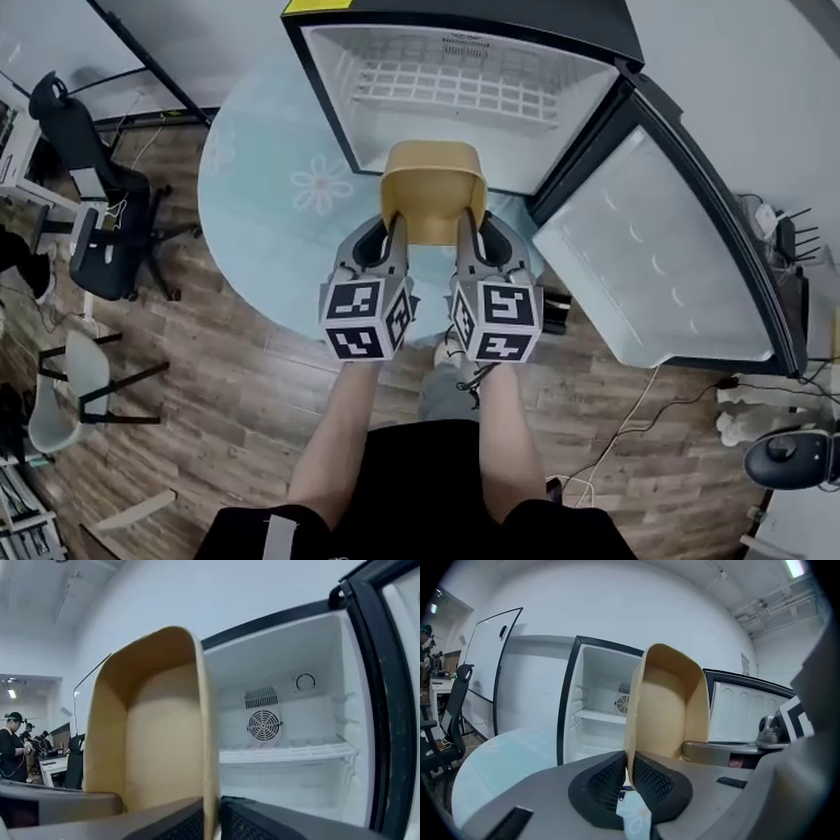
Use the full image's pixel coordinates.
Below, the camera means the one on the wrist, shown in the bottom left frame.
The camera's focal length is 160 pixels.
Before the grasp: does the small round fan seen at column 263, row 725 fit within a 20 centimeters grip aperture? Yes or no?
yes
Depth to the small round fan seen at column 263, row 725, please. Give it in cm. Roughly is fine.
43 centimeters
